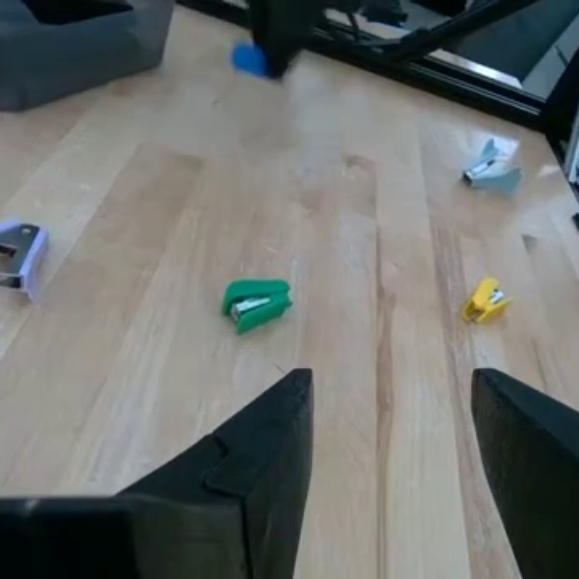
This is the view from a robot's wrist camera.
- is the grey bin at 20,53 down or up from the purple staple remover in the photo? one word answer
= up
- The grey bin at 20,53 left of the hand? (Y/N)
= Y
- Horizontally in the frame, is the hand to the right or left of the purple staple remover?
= right
